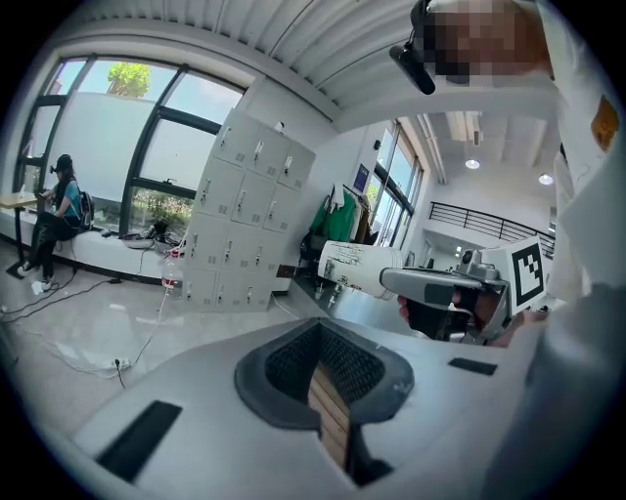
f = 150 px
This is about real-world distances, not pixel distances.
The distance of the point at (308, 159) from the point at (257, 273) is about 1.30 meters.
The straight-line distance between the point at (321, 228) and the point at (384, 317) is 1.55 meters.
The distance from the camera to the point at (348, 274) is 0.18 meters.
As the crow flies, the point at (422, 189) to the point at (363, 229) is 5.10 meters.
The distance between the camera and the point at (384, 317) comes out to 1.82 meters.
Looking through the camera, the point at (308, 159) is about 1.37 meters away.
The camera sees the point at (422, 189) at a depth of 5.05 meters.
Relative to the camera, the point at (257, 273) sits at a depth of 1.47 meters.
